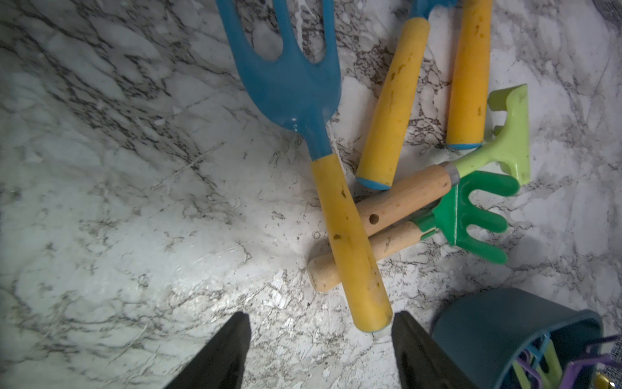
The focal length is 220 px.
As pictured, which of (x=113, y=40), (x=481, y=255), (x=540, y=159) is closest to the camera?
(x=113, y=40)

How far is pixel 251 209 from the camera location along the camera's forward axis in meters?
0.137

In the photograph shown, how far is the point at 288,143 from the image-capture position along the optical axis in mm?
138

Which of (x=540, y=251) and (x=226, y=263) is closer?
(x=226, y=263)

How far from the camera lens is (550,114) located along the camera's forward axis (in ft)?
0.740

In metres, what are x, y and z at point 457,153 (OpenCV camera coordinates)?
(0.123, -0.037, 0.191)

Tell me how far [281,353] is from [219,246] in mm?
91

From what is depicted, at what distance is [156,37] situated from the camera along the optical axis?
10.7 cm

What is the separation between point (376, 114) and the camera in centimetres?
14.3

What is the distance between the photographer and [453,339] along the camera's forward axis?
189mm

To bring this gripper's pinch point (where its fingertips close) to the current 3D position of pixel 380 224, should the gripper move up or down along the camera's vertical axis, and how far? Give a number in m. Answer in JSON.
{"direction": "up", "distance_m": 0.034}

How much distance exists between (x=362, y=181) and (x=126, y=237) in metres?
0.140

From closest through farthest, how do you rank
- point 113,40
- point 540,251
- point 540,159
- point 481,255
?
point 113,40 → point 481,255 → point 540,159 → point 540,251

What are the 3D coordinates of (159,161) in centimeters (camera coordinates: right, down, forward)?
(-8.5, -1.9, 11.6)

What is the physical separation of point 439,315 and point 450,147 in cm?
15.3

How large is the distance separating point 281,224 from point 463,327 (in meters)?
0.179

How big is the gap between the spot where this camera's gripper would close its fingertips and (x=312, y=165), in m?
0.074

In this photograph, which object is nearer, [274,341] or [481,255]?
[274,341]

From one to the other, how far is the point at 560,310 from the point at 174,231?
0.294 metres

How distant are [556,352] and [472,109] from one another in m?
0.234

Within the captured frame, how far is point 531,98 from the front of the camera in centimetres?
21.1

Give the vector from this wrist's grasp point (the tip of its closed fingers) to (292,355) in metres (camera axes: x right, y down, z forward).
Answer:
(-0.019, 0.061, 0.069)

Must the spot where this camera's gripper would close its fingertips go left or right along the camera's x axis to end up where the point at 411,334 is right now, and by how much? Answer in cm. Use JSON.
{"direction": "right", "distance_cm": 3.0}

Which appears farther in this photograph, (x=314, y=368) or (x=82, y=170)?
(x=314, y=368)

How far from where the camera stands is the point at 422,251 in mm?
195

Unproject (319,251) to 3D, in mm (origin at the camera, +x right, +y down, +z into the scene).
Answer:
(2, 37, 158)

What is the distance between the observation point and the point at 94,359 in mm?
120
